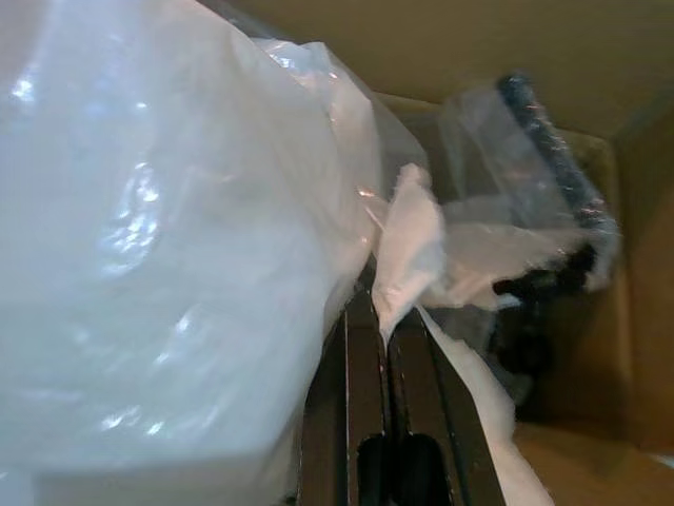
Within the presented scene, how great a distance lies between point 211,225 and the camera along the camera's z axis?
65 millimetres

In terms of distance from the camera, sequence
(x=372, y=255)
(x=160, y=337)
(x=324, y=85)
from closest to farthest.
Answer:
(x=160, y=337) < (x=372, y=255) < (x=324, y=85)

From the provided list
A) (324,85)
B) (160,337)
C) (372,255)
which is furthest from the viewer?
(324,85)

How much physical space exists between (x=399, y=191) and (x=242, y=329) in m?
0.046

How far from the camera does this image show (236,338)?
73 millimetres

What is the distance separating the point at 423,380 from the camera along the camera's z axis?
0.072m

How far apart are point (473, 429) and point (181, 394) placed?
4.6 centimetres

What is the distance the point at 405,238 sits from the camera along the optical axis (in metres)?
0.084

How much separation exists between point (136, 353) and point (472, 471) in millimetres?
52

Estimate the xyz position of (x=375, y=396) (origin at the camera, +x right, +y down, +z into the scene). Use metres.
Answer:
(0.006, 0.024, 0.069)

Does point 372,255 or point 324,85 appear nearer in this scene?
point 372,255

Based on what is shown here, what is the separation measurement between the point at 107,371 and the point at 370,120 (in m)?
0.083

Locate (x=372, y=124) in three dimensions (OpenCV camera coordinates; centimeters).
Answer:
(0.9, -3.2, 11.2)

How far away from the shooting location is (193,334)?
0.217 ft

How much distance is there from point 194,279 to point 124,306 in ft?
0.035

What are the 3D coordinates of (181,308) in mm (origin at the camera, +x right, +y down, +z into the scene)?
(-24, 9, 65)

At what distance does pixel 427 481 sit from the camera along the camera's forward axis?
0.218 ft

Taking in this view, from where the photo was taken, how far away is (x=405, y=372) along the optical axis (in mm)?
73

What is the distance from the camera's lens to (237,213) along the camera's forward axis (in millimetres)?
67

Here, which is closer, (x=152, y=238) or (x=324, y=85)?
(x=152, y=238)

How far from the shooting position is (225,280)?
73 millimetres

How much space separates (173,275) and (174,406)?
0.020 meters
